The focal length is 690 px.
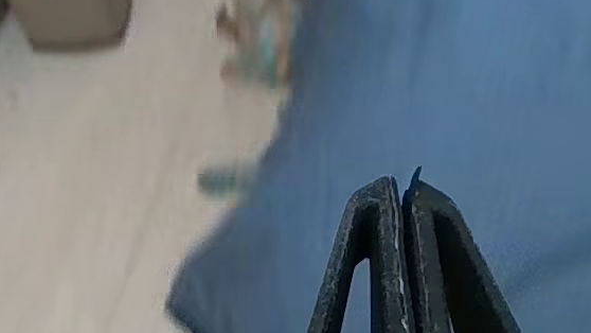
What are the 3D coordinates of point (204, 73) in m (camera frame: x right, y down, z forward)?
(-0.158, -0.162, 1.257)

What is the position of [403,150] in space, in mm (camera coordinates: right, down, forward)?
(61, -9, 385)

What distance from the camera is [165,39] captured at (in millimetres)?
1296

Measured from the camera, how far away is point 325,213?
0.388m

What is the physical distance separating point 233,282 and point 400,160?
5.48 inches

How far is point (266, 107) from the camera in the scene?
1.221 m

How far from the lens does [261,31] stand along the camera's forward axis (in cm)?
126.8

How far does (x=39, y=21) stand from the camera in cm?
122.1

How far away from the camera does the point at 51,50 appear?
128.8cm

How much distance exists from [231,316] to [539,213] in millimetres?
208

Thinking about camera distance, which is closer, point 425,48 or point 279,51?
point 425,48

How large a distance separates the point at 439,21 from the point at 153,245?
77.3 cm

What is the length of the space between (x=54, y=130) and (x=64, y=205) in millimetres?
147

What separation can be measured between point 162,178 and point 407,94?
0.811 metres

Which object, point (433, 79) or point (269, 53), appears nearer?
point (433, 79)

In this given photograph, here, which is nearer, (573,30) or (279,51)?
(573,30)

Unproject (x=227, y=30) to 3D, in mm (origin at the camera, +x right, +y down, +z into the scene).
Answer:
(-121, -246, 1293)

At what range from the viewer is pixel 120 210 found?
1.133 m

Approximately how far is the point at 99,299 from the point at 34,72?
0.459m

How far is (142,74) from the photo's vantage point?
4.140 ft

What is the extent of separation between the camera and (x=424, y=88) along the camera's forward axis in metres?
0.403
